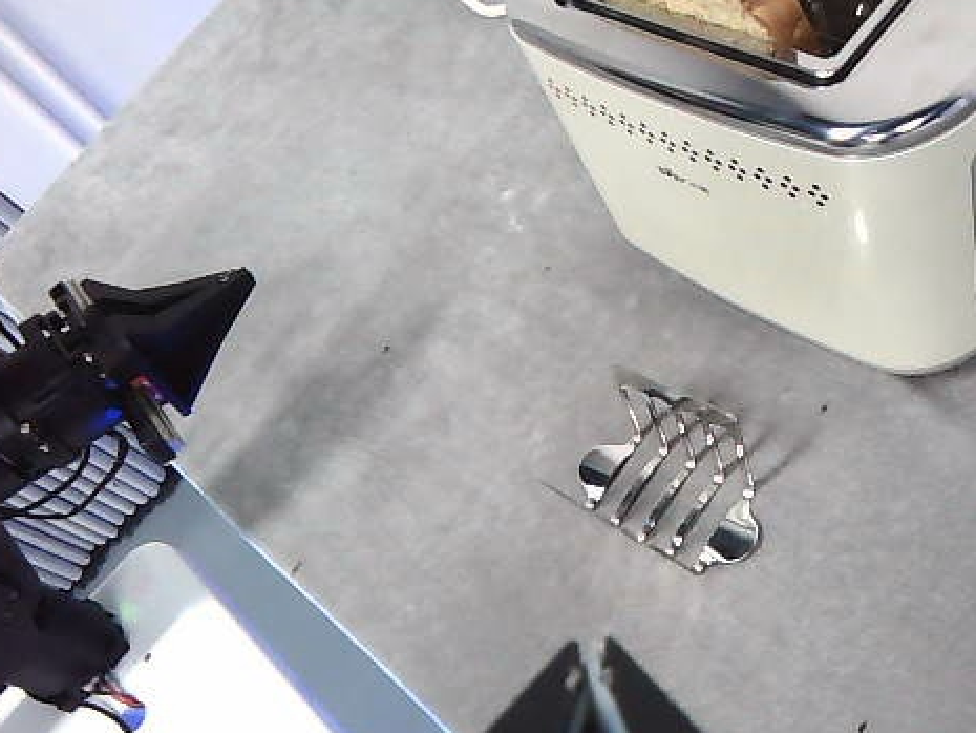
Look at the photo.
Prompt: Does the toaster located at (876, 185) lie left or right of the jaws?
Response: Right.

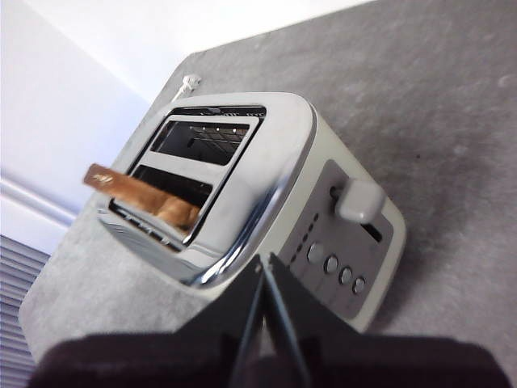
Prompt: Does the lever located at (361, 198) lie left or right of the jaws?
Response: Right.

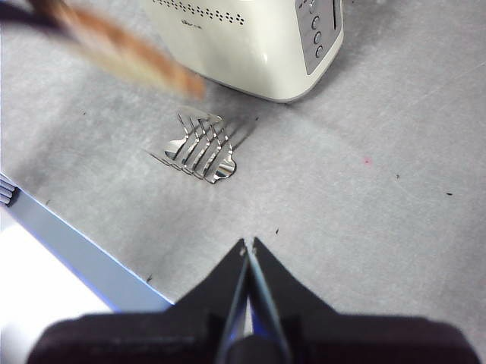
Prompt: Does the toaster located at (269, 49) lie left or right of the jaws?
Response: Right.

